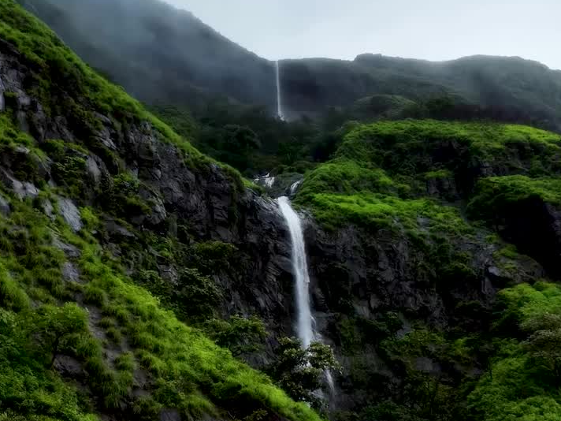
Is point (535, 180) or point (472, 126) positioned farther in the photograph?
point (472, 126)

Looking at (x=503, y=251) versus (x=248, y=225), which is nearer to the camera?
(x=248, y=225)

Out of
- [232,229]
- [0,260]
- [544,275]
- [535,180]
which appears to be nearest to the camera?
[0,260]

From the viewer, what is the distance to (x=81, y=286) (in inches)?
829

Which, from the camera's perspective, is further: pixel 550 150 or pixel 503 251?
pixel 550 150

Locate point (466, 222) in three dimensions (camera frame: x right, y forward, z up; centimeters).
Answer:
(1683, 5102, -109)

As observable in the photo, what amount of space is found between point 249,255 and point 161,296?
39.1 feet

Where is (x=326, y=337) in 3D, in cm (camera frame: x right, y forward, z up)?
(309, 3817, -841)

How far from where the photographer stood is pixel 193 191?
3674 centimetres

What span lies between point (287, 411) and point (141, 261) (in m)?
10.9

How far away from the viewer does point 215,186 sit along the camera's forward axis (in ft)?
127

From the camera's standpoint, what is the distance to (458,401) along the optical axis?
1337 inches

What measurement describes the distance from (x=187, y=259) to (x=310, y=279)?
12224 millimetres

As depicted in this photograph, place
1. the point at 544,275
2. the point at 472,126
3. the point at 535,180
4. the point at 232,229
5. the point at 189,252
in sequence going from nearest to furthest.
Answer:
the point at 189,252
the point at 232,229
the point at 544,275
the point at 535,180
the point at 472,126

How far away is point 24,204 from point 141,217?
813 cm

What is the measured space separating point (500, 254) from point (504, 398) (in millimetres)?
17327

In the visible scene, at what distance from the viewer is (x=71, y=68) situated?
111 feet

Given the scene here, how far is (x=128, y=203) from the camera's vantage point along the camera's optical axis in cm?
3009

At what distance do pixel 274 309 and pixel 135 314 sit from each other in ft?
51.0

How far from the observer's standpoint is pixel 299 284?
39.7 metres

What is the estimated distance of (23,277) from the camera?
19024 millimetres

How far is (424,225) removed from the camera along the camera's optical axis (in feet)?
163

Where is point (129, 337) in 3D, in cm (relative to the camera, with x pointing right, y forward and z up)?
(-524, 2024, -442)
